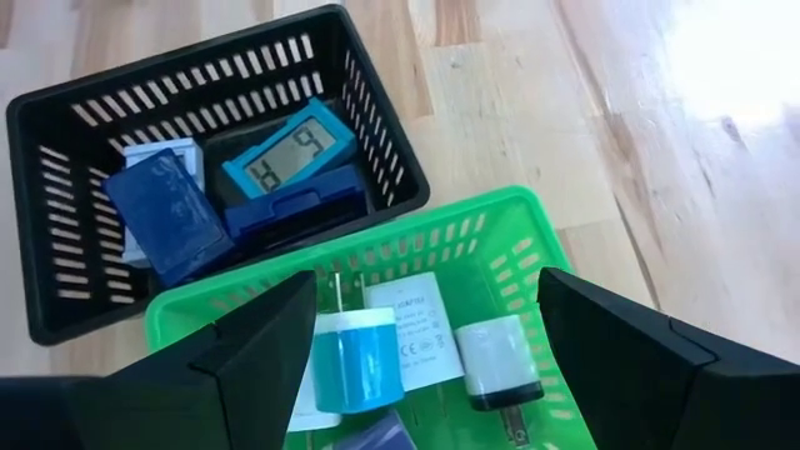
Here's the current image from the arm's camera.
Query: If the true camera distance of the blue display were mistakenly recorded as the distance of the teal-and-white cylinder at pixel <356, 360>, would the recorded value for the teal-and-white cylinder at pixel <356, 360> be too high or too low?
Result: too high
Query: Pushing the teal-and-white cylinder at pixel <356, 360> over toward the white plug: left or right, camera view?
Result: right
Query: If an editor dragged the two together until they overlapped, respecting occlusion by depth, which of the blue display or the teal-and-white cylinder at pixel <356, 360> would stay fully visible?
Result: the teal-and-white cylinder
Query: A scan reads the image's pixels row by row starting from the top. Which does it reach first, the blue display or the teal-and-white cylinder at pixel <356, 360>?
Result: the blue display
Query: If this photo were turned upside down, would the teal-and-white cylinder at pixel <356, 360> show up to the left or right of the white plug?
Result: right
